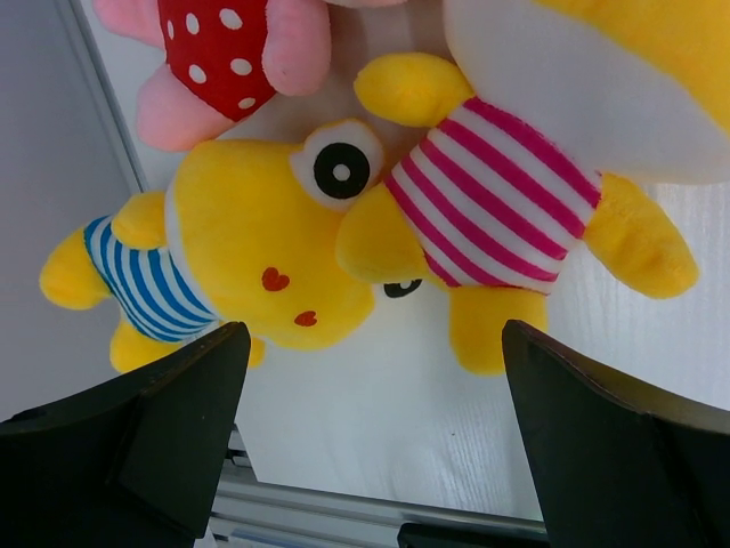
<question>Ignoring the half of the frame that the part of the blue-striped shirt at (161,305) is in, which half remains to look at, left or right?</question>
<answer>right</answer>
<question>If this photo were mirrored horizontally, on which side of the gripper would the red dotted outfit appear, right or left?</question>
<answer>right</answer>
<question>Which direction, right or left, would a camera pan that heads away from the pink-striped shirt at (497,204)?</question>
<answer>left</answer>
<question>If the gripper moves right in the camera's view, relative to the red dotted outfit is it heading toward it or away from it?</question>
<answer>away from it</answer>
